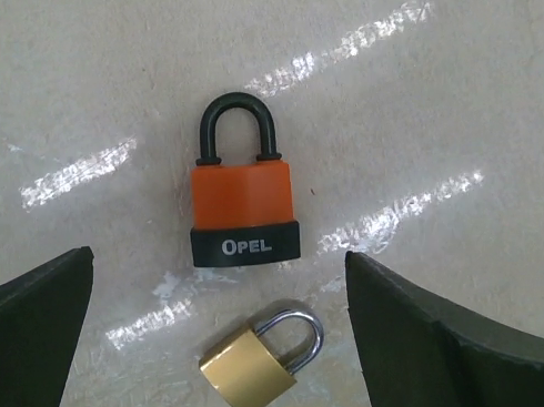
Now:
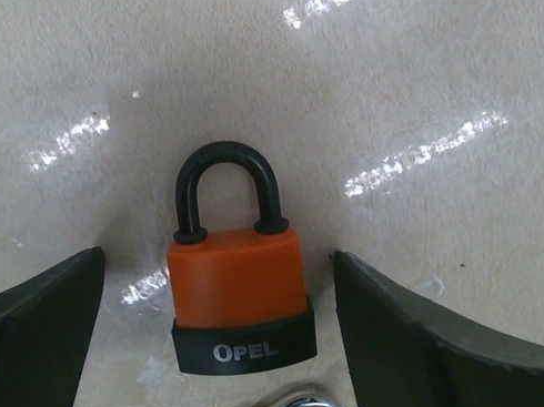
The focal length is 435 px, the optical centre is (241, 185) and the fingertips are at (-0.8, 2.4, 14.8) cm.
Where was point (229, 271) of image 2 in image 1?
[236, 183]
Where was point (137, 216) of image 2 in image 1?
[167, 151]
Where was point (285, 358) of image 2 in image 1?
[276, 255]
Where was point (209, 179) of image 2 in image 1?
[224, 123]
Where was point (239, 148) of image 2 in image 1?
[247, 98]
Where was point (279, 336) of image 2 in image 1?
[272, 236]
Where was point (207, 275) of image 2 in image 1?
[219, 187]
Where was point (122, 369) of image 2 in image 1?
[143, 282]
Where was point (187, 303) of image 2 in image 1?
[203, 210]
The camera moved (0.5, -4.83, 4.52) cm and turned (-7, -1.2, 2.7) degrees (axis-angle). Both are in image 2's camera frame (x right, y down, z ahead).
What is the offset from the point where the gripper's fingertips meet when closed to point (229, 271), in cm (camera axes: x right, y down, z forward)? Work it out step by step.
Same point in image 1: (236, 183)
Lens distortion: small
Corrected for the turn = (236, 183) rotated by (7, 1.2, -2.7) degrees = (244, 130)
Disparity in y = 130 - 271 = -141 px
Pixels from centre = 130 - 185 = -55 px
Depth = (focal length · move down - pixels from centre · move ahead) / disparity = (435 · (-4.83) - (-55) · 4.52) / (-141) = (-2101.05 - (-248.6)) / (-141) = -1852.45 / (-141) = 13.1 cm
Right of the camera = (x - centre x) · depth / focal length = (229 - 241) · 13.1 / 435 = -0.4 cm
Down from the camera = (y - centre y) · depth / focal length = (271 - 185) · 13.1 / 435 = 2.6 cm
Offset = (right, down, depth) - fingertips = (-0.4, 2.6, 13.1) - (-0.8, 2.4, 14.8) = (0.4, 0.2, -1.7) cm
If I closed now, would that point be between the fingertips? maybe
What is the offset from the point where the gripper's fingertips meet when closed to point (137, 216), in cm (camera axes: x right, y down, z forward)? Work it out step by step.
Same point in image 1: (167, 151)
Lens distortion: small
Corrected for the turn = (167, 151) rotated by (7, 1.2, -2.7) degrees = (172, 100)
Disparity in y = 100 - 216 = -116 px
Pixels from centre = 100 - 185 = -85 px
Depth = (focal length · move down - pixels from centre · move ahead) / disparity = (435 · (-4.83) - (-85) · 4.52) / (-116) = (-2101.05 - (-384.2)) / (-116) = -1716.85 / (-116) = 14.8 cm
Right of the camera = (x - centre x) · depth / focal length = (137 - 241) · 14.8 / 435 = -3.5 cm
Down from the camera = (y - centre y) · depth / focal length = (216 - 185) · 14.8 / 435 = 1.1 cm
Offset = (right, down, depth) - fingertips = (-3.5, 1.1, 14.8) - (-0.8, 2.4, 14.8) = (-2.7, -1.3, 0.0) cm
If I closed now, would that point be between the fingertips? maybe
